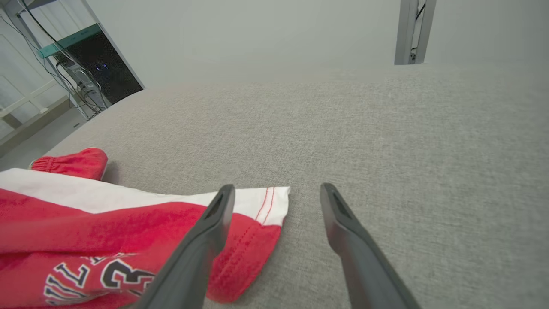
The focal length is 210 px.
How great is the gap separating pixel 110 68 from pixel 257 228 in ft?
5.40

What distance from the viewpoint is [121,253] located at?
0.11 m

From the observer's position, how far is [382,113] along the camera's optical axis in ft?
0.64

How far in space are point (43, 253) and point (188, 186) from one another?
0.10 m

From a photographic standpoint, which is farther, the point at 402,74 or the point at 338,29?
the point at 338,29

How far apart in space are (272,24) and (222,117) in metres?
0.40

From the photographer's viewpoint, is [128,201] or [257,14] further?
[257,14]

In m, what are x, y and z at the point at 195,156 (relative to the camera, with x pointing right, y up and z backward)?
(-0.079, -0.003, -0.217)

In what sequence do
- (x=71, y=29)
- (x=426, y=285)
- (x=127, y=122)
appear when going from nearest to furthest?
(x=426, y=285), (x=127, y=122), (x=71, y=29)

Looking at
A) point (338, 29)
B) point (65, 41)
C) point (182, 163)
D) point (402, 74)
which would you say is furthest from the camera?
point (65, 41)

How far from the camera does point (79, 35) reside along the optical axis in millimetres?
1103

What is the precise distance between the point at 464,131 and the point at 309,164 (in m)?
0.12

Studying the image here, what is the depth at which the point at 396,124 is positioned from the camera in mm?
181

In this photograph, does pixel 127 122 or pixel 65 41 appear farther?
pixel 65 41

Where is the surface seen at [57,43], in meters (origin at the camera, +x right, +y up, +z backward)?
(-1.099, 0.561, -1.017)

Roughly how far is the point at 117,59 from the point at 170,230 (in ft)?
5.42

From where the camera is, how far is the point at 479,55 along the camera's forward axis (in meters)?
0.42

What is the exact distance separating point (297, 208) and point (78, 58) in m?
1.57

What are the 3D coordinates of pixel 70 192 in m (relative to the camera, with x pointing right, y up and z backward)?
(-0.161, -0.031, -0.163)

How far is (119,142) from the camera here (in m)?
0.30

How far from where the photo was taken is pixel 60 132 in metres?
1.37

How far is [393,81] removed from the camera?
236mm

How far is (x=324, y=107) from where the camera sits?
0.22m
